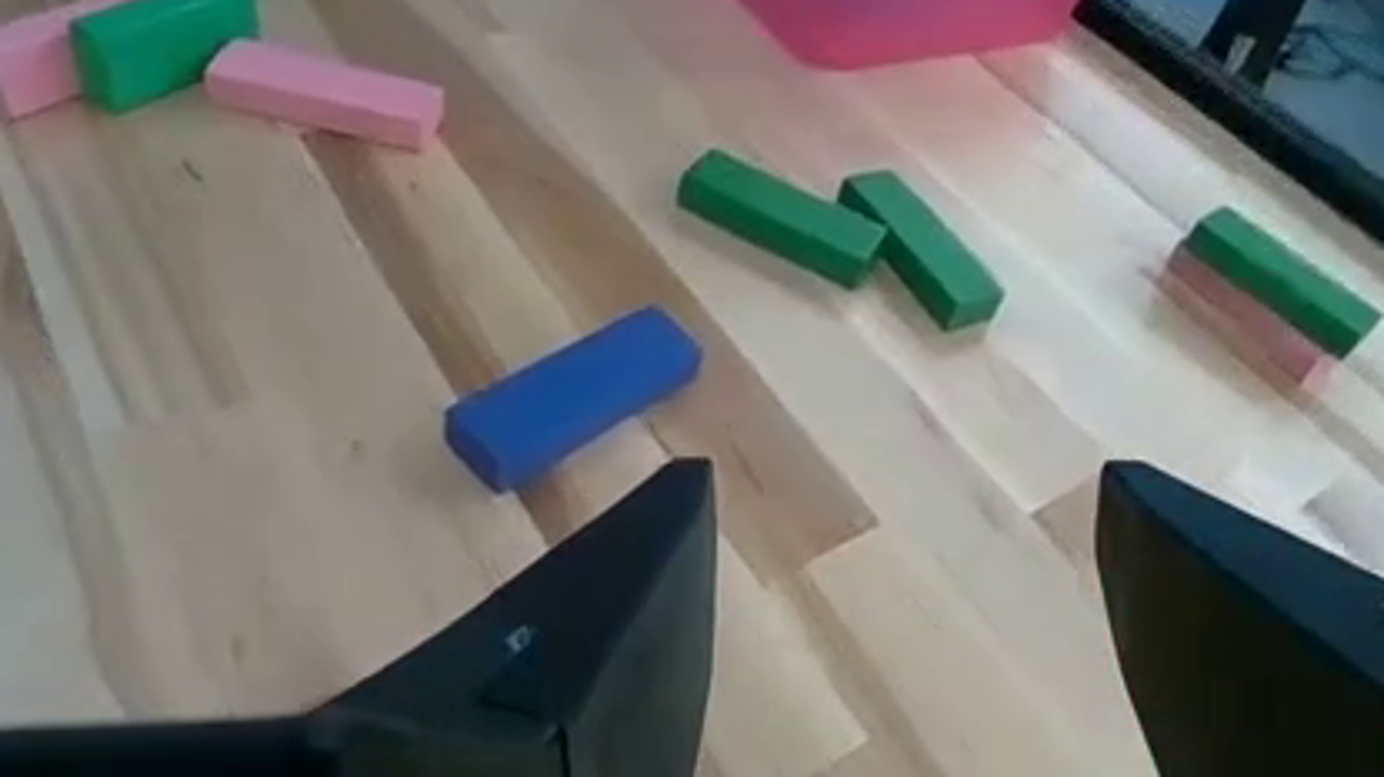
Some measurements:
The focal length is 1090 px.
From what you can see on screen, is the blue block at (591, 385) up or down from the pink block at (271, 81)? Answer: down
To bring the pink block at (271, 81) to the green block at (792, 221), should the robot move it toward the left or the right side of the image? Answer: right
From the camera's view, to reach the pink block at (271, 81), which way must the blue block at (591, 385) travel horizontally? Answer: left
Down or up in the picture: which way must the pink block at (271, 81) go to end up at the green block at (792, 221)? Answer: down
